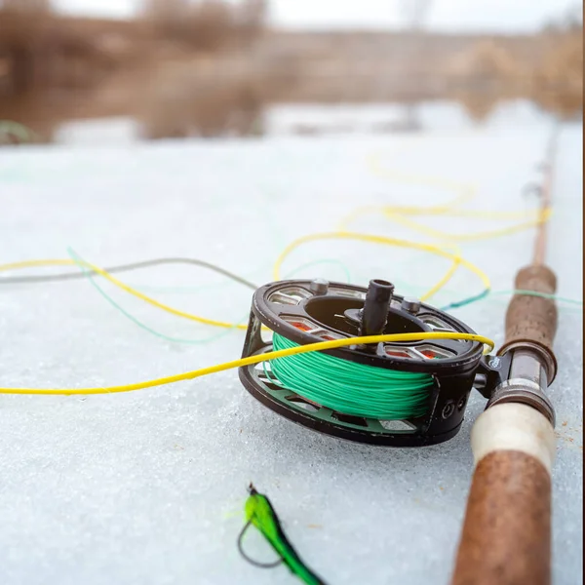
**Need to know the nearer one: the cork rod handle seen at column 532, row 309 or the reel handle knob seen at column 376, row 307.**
reel handle knob

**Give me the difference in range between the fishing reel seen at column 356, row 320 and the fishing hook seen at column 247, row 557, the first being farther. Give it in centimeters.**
5.2

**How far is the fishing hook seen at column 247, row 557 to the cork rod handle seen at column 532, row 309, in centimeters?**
20.2

